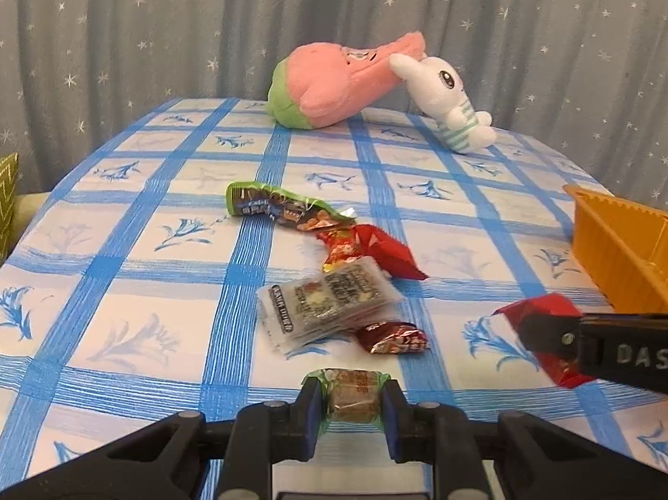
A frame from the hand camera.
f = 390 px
[request] In the camera's image, would moving the white rabbit plush @ (448, 102) straight to the right head it toward the green wrapper?
[reply] no
[request] Would it be wrong to call the white rabbit plush @ (448, 102) the smaller one compared with the dark red candy @ (396, 338)?
[reply] yes
[request] If an editor dragged the two together until they overlapped, respecting occlusion by depth, which of the green wrapper or the white rabbit plush @ (448, 102) would stay fully visible?
[reply] the green wrapper
[request] The white rabbit plush @ (448, 102) gets reached by a sideways scan starting at the image centre if the scan goes which way, left or right?
[reply] right
[request] Does a band rising from the image's bottom edge touch the pink plush @ (338, 87) before it touches the green wrapper?
[reply] no
[request] Which would need a smaller patch of clear table to be put down, the white rabbit plush @ (448, 102) or the dark red candy @ (396, 338)?
[reply] the dark red candy
